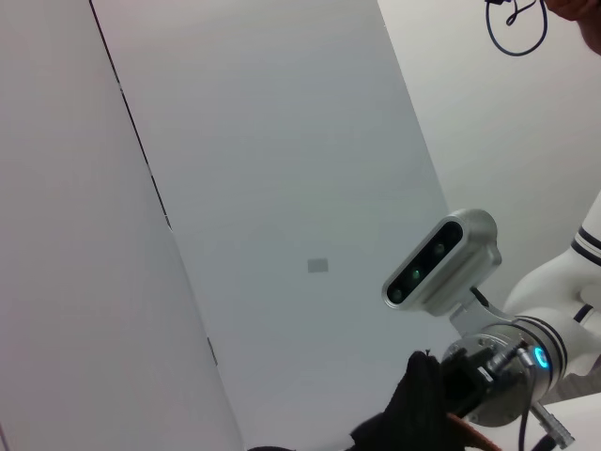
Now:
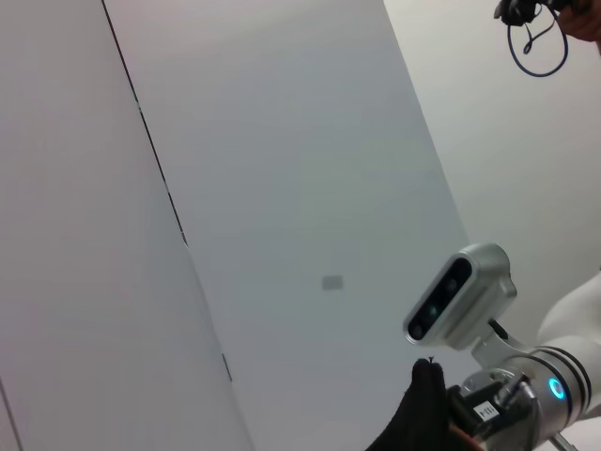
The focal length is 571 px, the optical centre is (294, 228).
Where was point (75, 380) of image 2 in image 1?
[56, 360]
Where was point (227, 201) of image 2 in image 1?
[212, 185]
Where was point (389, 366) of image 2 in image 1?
[373, 351]
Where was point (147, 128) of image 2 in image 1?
[131, 109]
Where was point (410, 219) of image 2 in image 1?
[396, 204]
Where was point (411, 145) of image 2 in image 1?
[398, 130]
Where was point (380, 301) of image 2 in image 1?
[365, 286]
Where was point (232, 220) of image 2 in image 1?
[217, 204]
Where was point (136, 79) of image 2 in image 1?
[120, 59]
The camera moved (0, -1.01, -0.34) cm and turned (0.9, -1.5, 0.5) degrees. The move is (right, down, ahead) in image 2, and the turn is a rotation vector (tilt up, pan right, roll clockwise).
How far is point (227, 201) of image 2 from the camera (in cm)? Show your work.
Same point in image 1: (212, 185)
Lens distortion: small
With the camera's turn undone = (212, 185) rotated by (-0.9, 1.5, -0.5) degrees = (227, 195)
Disparity in y = 195 - 201 = -6 px, too small to triangulate
Estimated depth: about 89.1 cm
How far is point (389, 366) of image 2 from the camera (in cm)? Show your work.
Same point in image 1: (373, 351)
Lens distortion: small
With the camera's turn undone = (373, 351) rotated by (-0.9, 1.5, -0.5) degrees = (390, 360)
Disparity in y = 360 - 366 = -6 px, too small to triangulate
Estimated depth: about 85.2 cm
